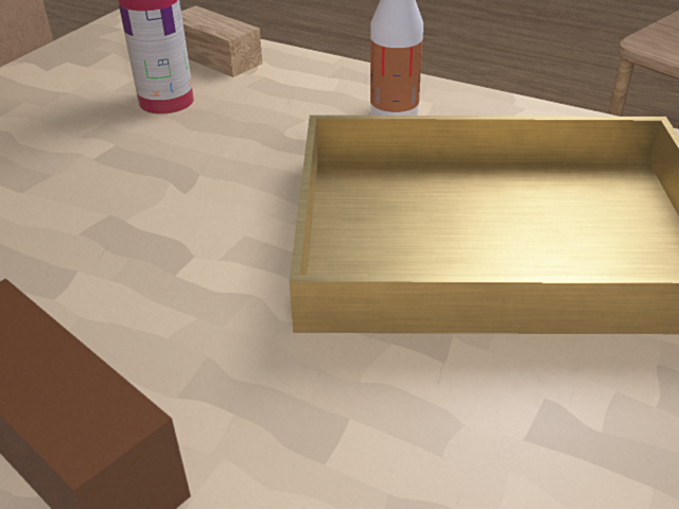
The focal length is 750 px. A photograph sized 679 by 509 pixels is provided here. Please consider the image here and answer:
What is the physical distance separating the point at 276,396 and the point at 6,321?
0.508 feet

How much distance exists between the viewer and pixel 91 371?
1.259 feet

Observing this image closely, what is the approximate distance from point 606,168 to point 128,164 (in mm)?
412

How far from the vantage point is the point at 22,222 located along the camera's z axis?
59.4cm

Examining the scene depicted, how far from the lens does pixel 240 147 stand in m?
0.678

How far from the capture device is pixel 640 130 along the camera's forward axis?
0.624 metres

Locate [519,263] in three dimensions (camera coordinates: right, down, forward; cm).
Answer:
(13.0, 0.7, 54.0)

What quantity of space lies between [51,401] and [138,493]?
61 millimetres

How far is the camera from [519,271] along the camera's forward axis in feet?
1.748

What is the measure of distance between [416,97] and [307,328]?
297 mm

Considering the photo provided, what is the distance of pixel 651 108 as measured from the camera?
2.166 meters

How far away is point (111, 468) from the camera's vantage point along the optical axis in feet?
1.123

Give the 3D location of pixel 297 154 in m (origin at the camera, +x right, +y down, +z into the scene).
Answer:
(-0.037, -0.089, 0.668)

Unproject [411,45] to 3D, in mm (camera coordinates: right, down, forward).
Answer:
(63, -184, 657)

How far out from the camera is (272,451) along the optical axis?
42.1cm

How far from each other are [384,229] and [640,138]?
24.1 centimetres

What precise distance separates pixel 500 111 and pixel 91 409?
50.0 cm

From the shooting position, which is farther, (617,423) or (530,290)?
(530,290)

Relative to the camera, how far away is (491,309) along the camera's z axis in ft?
1.560
